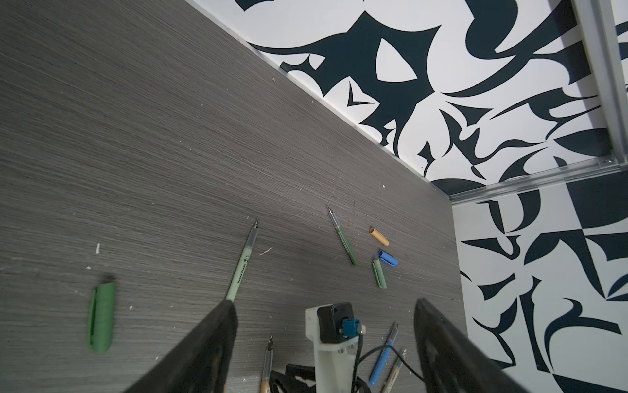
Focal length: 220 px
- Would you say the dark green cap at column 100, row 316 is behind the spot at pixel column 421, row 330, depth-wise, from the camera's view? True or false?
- true
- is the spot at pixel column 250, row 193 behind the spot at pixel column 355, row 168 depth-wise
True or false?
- false
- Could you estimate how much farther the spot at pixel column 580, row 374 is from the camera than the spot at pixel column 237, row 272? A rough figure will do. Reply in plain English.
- Roughly 21 cm farther from the camera.
